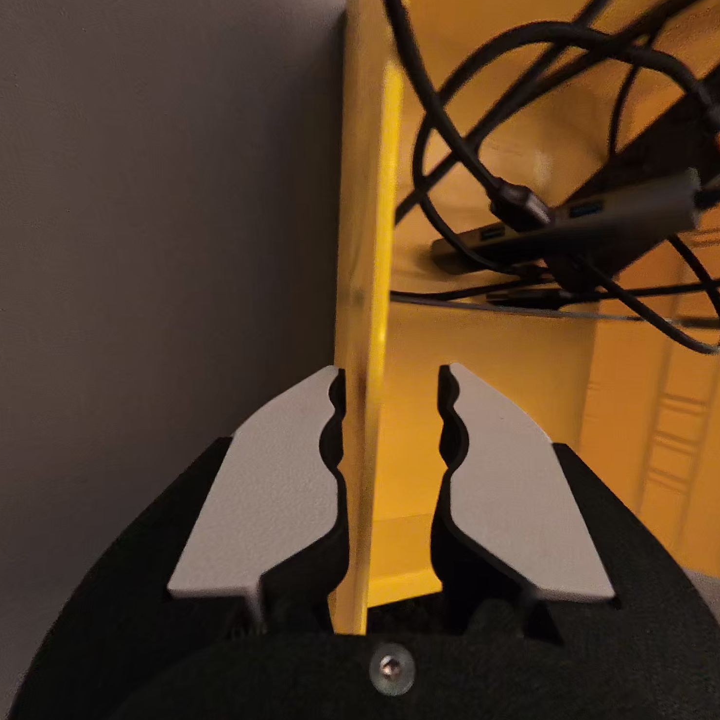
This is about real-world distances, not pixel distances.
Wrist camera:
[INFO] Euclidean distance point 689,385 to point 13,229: 13.0 inches
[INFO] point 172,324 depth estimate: 7.6 inches
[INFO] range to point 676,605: 2.1 inches
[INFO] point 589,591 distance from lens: 2.2 inches
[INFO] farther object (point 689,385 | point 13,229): Point 689,385
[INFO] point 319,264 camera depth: 8.1 inches
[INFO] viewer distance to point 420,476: 9.3 inches
